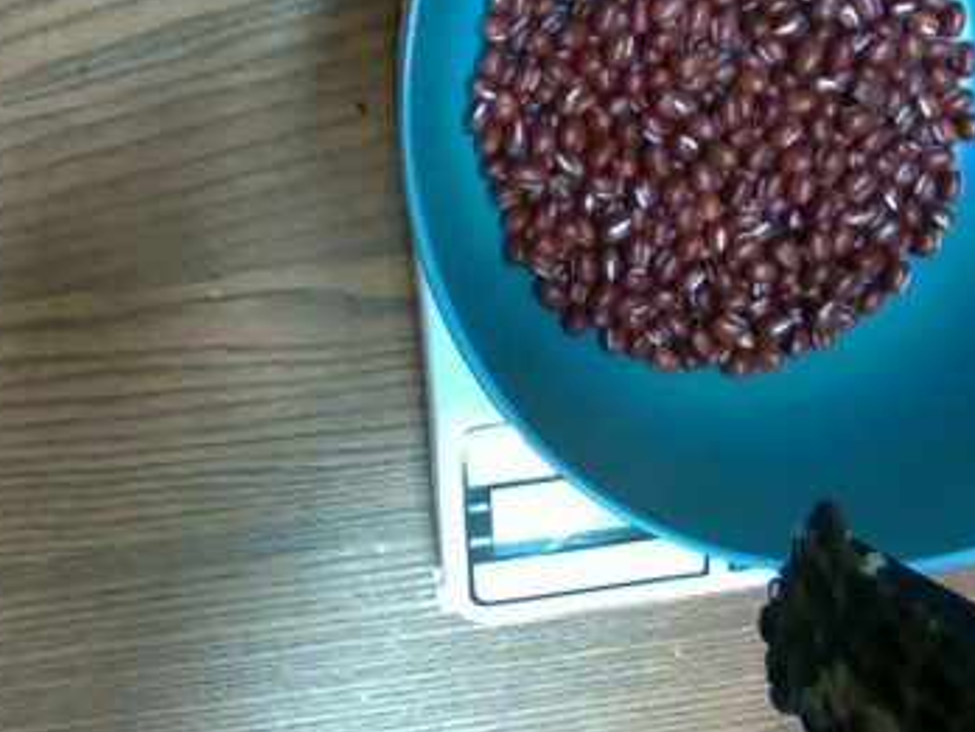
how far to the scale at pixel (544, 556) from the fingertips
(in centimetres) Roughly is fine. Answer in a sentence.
The distance separating the scale at pixel (544, 556) from the fingertips is 17 cm.
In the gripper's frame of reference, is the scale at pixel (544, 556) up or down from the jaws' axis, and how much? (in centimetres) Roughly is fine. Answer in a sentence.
For the arm to point straight at the scale at pixel (544, 556), its up/down shift in the end effector's frame is 11 cm down.
